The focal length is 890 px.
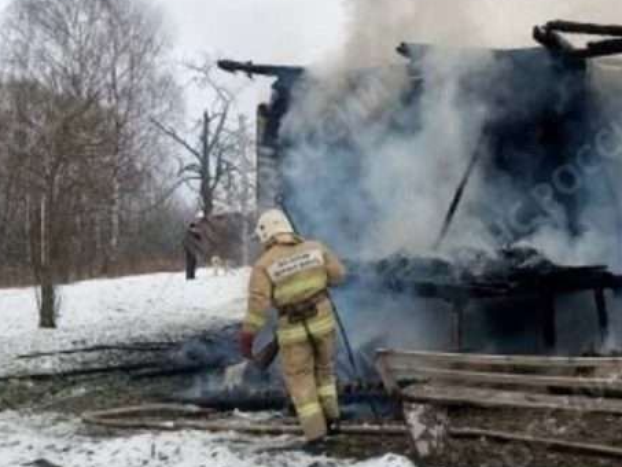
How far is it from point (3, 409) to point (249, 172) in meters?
29.0

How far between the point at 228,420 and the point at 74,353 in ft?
15.5

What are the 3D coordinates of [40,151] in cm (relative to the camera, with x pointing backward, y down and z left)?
(-1462, -131, 432)

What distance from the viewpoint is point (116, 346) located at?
479 inches

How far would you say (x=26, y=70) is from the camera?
31109mm

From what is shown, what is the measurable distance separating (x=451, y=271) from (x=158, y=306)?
945cm

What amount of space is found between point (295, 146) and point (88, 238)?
22354 mm

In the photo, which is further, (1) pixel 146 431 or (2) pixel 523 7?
(2) pixel 523 7

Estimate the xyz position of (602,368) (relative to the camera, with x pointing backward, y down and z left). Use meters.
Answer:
(-5.47, 0.85, -1.83)

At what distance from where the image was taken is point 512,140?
34.2ft

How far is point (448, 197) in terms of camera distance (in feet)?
34.6

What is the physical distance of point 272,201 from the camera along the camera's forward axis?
39.3 ft

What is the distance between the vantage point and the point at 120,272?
92.7ft

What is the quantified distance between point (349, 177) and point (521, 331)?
3.00m

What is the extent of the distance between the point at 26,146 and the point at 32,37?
51.8 ft

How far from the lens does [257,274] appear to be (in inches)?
253

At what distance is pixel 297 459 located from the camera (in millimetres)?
6131

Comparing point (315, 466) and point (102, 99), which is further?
point (102, 99)

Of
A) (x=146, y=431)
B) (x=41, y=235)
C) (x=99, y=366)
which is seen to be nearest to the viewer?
(x=146, y=431)

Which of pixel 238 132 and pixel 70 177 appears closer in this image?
pixel 70 177

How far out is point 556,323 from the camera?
950cm

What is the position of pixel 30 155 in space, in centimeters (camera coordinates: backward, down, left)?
(-1498, -128, 458)

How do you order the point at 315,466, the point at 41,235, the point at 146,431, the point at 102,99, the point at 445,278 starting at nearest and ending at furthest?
the point at 315,466
the point at 146,431
the point at 445,278
the point at 41,235
the point at 102,99
